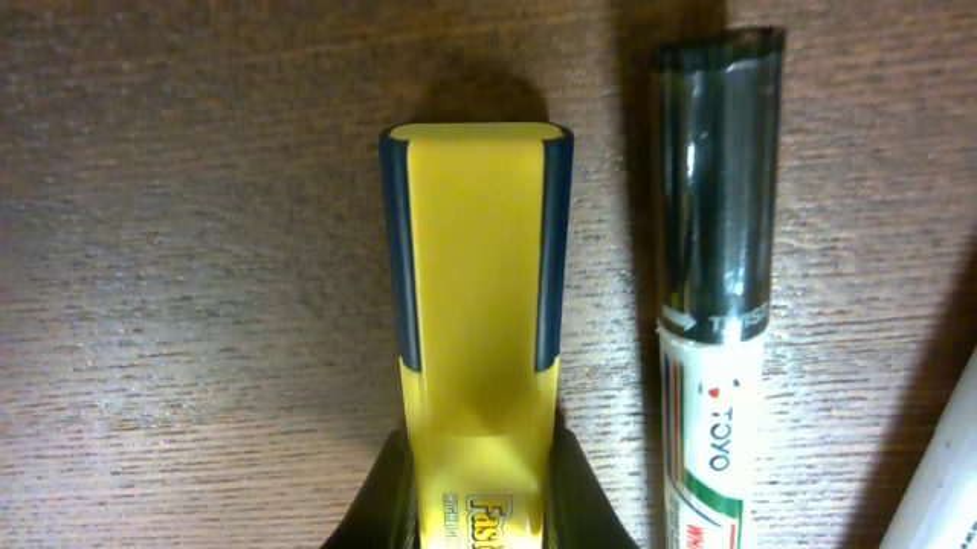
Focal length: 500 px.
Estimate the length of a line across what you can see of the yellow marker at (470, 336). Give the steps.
True size: about 2.3 cm
Opposite edges: (399, 336), (557, 336)
Size in the image = 557 - 399 = 158 px
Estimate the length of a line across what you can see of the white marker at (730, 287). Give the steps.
True size: about 1.5 cm
Opposite edges: (660, 284), (770, 290)
Size in the image = sqrt((770 - 660)^2 + (290 - 284)^2) = 110 px
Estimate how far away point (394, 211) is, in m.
0.06
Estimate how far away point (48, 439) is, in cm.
10.0
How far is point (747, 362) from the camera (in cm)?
7.1
